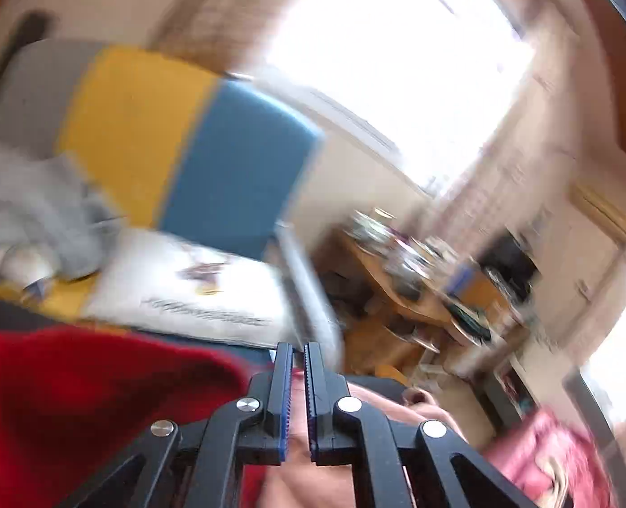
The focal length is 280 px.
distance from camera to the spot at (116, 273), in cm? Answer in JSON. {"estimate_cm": 45.4}
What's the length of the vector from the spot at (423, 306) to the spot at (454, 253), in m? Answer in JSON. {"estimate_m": 0.405}
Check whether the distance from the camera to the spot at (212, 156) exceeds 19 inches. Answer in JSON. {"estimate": true}
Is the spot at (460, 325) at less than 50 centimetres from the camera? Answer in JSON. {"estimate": false}
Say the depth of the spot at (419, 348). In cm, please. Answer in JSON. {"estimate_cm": 107.2}
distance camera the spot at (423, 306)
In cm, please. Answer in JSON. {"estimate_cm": 92.0}
